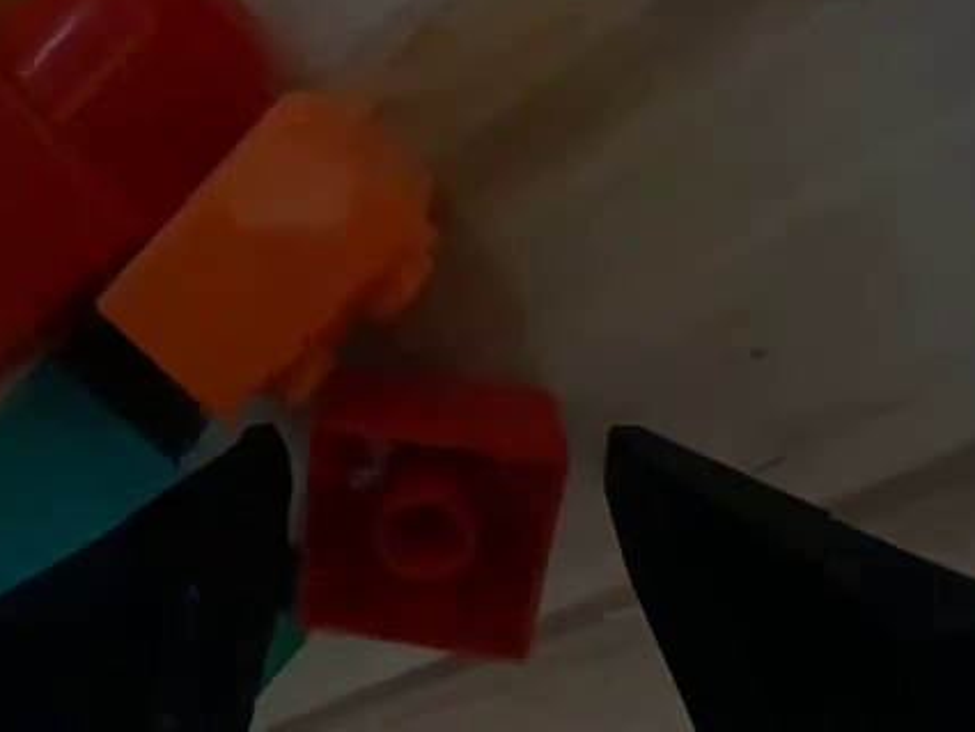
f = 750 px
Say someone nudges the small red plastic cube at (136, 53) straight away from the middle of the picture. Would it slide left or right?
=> left
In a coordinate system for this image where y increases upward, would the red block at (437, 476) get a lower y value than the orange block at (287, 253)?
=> yes
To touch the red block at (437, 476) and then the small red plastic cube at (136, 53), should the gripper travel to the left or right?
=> left
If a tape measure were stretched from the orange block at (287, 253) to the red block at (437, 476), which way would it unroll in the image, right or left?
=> right
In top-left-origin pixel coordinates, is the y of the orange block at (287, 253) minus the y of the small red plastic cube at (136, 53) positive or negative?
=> positive
